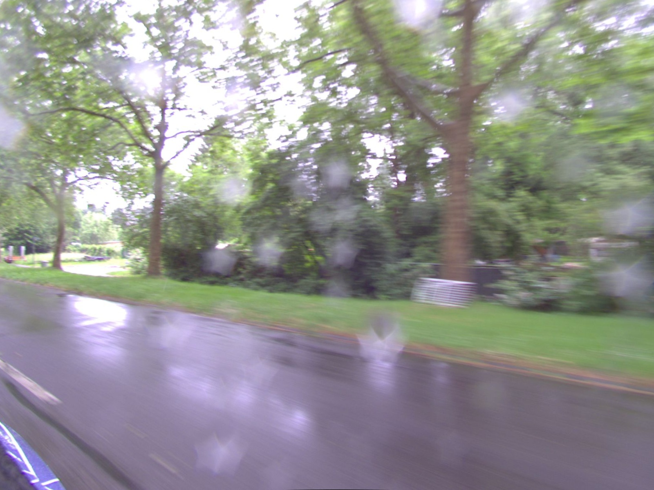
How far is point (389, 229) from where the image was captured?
17233 mm

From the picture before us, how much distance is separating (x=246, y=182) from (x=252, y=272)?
5911mm

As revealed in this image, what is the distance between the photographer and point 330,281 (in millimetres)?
21036

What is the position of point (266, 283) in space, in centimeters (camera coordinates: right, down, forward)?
(-327, 201, 2213)

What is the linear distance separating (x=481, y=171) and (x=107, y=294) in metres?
25.4

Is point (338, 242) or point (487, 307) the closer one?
point (487, 307)

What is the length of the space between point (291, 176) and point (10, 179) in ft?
63.8

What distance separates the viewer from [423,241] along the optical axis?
1931 cm

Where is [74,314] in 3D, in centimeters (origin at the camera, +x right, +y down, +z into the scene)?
(-582, 155, 960)

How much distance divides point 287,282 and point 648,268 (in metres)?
15.0

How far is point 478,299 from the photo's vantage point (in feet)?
28.9

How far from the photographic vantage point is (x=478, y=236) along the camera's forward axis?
1945 cm

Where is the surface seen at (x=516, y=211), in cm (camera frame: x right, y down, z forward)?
(943, -163, 1999)

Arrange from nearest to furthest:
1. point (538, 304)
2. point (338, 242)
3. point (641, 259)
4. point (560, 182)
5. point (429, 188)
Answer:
point (641, 259)
point (538, 304)
point (338, 242)
point (429, 188)
point (560, 182)

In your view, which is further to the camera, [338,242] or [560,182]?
[560,182]

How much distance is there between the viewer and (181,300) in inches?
404

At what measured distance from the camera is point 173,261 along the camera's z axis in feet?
94.2

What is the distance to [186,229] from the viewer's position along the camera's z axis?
2617cm

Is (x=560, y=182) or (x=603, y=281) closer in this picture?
(x=603, y=281)

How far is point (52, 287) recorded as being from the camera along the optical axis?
16.6 m

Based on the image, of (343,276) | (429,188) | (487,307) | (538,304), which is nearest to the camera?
(487,307)

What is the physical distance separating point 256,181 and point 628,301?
17942 mm

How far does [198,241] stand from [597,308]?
801 inches
